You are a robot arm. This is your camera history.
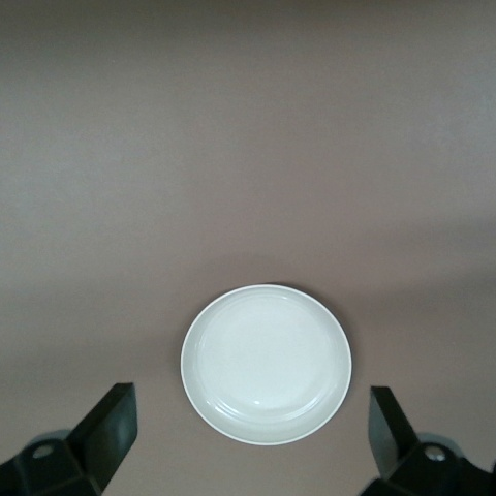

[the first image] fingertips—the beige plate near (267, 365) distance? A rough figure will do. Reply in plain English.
Distance from the fingertips to the beige plate near (267, 365): 0.32 meters.
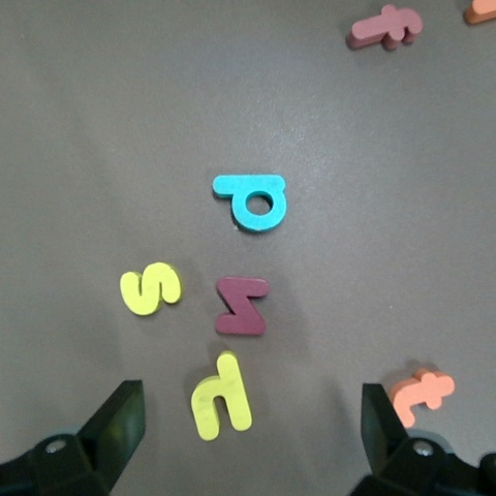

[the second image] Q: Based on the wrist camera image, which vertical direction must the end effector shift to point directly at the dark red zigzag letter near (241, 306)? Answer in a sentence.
To aim directly at the dark red zigzag letter near (241, 306), the end effector must shift, in its own camera frame, up.
